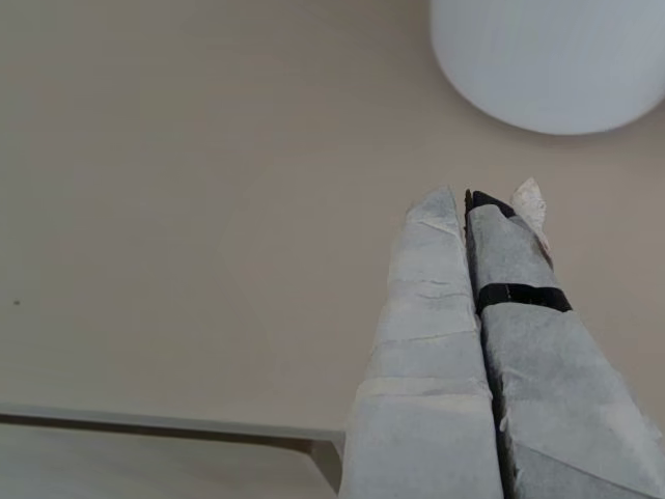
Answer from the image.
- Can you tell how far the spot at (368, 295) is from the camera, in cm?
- about 22.8 cm
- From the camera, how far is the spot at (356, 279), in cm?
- about 23.0 cm
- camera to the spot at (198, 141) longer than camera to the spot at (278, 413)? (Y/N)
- Y
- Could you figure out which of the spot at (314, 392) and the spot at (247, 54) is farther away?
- the spot at (247, 54)
